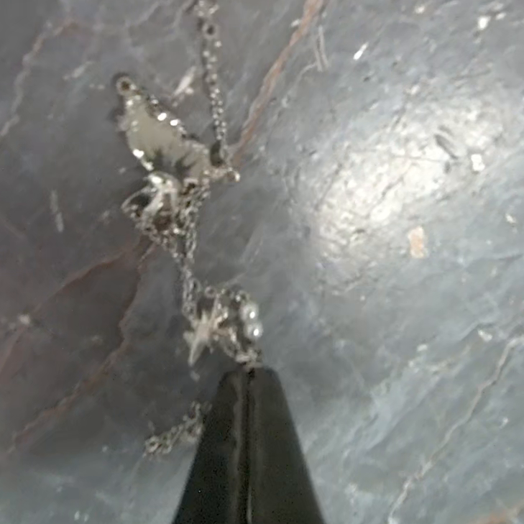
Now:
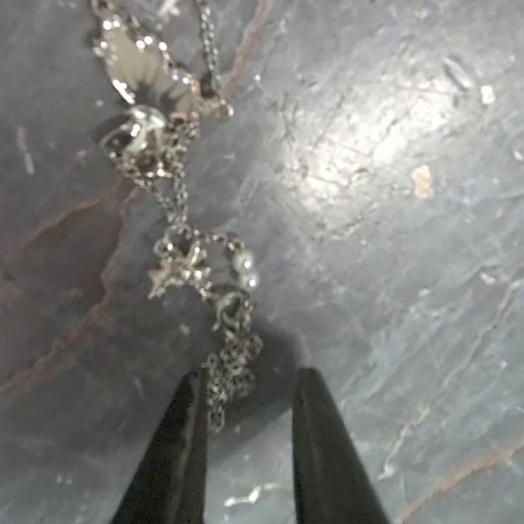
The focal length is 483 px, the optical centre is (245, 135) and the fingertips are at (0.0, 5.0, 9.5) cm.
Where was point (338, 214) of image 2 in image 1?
[338, 271]
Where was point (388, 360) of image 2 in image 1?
[389, 412]
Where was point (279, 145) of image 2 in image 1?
[283, 207]
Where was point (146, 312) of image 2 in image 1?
[160, 359]
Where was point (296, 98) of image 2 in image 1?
[298, 166]
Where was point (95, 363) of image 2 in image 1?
[113, 405]
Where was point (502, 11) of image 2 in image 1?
[488, 87]
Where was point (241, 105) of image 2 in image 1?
[248, 171]
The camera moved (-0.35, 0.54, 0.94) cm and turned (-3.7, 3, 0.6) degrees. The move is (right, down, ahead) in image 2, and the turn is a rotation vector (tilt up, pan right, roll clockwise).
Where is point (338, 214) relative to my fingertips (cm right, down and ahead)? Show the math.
Same point in image 1: (338, 271)
Lens distortion: small
Without the rotation = (338, 271) rotated by (3.7, -3, -0.6) degrees = (312, 236)
Disparity in x = 312 - 338 = -26 px
Pixels from centre = 312 - 245 = 67 px
Depth = (focal length · move right - pixels from centre · move ahead) / disparity = (483 · (-0.35) - 67 · 0.94) / (-26) = (-169.05 - 62.98) / (-26) = -232.03 / (-26) = 8.9 cm
Right of the camera = (x - centre x) · depth / focal length = (338 - 245) · 8.9 / 483 = 1.7 cm
Down from the camera = (y - centre y) · depth / focal length = (214 - 135) · 8.9 / 483 = 1.5 cm
Offset = (right, down, depth) - fingertips = (1.7, 1.5, 8.9) - (0.0, 5.0, 9.5) = (1.7, -3.5, -0.6) cm
Between the fingers? no
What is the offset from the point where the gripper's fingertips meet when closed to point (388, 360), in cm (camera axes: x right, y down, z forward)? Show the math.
Same point in image 1: (389, 412)
Lens distortion: small
Without the rotation = (389, 412) rotated by (3.7, -3, -0.6) degrees = (360, 367)
Disparity in x = 360 - 388 = -28 px
Pixels from centre = 360 - 245 = 115 px
Depth = (focal length · move right - pixels from centre · move ahead) / disparity = (483 · (-0.35) - 115 · 0.94) / (-28) = (-169.05 - 108.1) / (-28) = -277.15 / (-28) = 9.9 cm
Right of the camera ≈ 2.9 cm
Down from the camera ≈ 4.3 cm
Offset = (right, down, depth) - fingertips = (2.9, 4.3, 9.9) - (0.0, 5.0, 9.5) = (2.9, -0.7, 0.4) cm
Between the fingers? maybe
